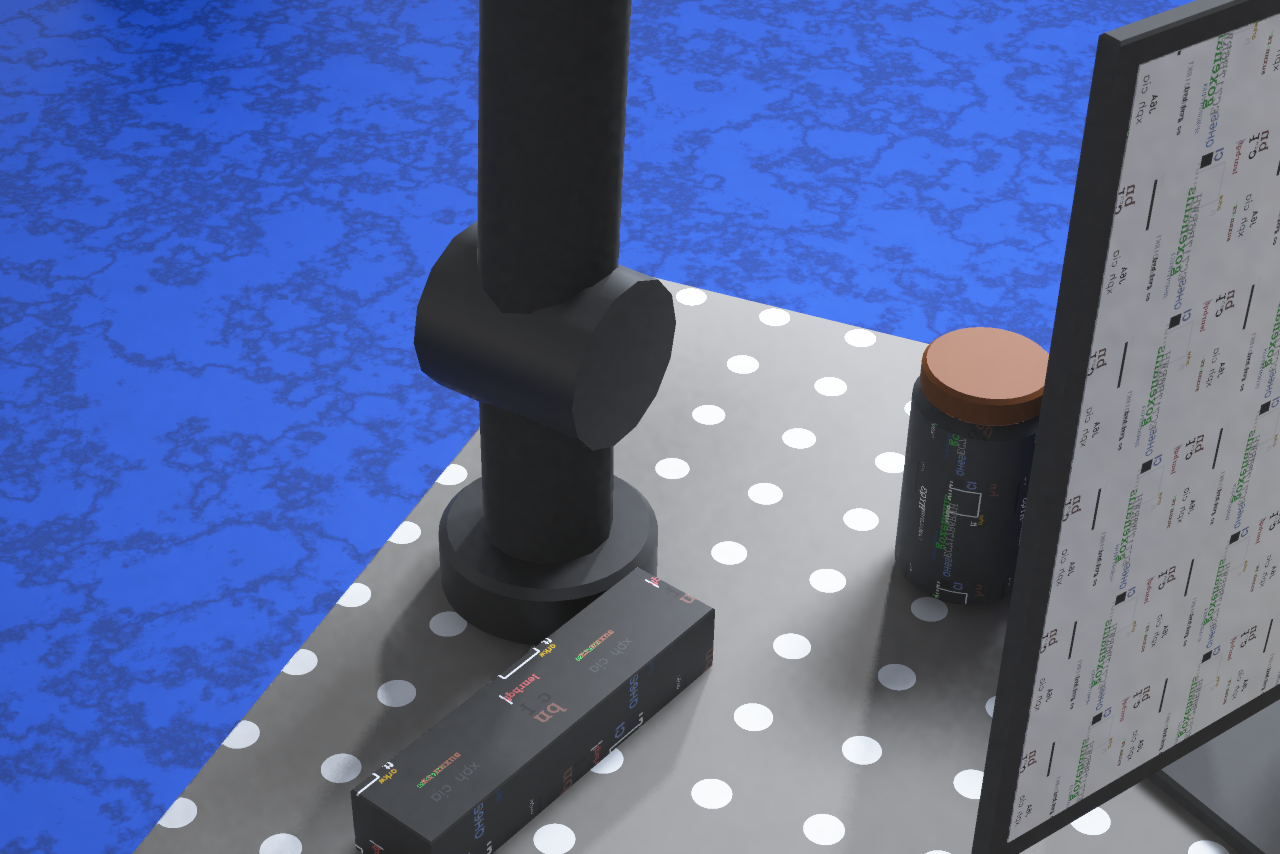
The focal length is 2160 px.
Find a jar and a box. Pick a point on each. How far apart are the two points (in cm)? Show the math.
Jar: pixel (969, 463), depth ~ 97.8 cm
Box: pixel (538, 724), depth ~ 91.5 cm
Difference in the image plane ~ 22.1 cm
Depth difference = 97.8 - 91.5 = 6.3 cm
Distance = sqrt(difference in the image plane**2 + depth difference**2) = sqrt(22.1**2 + 6.3**2) = 23.0 cm
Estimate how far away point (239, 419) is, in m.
2.275
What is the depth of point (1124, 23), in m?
3.055
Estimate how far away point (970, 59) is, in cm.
296.0
